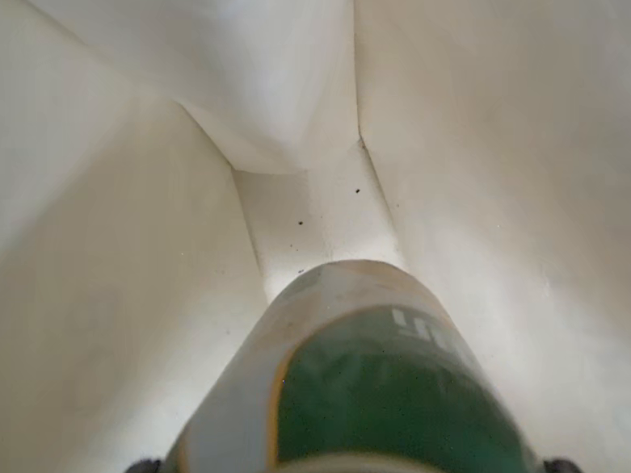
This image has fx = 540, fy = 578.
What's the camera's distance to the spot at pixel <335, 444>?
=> about 6.9 cm
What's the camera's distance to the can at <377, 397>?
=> about 7.4 cm
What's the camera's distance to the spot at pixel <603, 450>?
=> about 17.3 cm
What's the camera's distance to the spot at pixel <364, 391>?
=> about 7.5 cm
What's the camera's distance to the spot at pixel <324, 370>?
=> about 7.9 cm
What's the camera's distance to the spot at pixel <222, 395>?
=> about 8.5 cm
